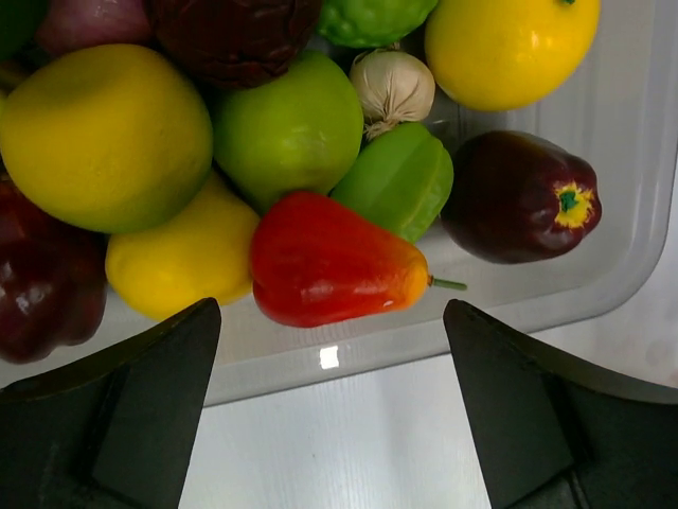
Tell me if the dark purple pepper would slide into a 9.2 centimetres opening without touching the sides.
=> yes
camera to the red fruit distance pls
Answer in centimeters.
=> roughly 17.0 centimetres
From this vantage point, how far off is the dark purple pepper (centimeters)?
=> roughly 19.9 centimetres
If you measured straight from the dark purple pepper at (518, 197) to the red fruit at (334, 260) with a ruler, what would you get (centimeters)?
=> roughly 9.8 centimetres
